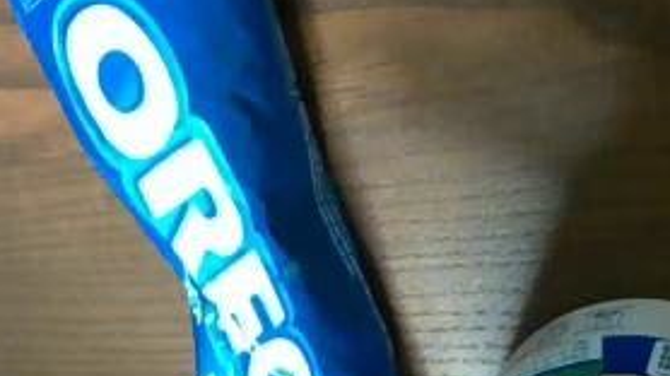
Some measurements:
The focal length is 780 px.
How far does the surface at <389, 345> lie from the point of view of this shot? 16.4 cm
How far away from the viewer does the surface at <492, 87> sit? 15.1 cm
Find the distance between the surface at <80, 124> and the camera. 15.8 cm
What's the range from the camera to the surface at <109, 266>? 20.4 cm
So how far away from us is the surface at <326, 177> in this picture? 16.5 cm
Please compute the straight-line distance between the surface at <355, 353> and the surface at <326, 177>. 3.7 cm
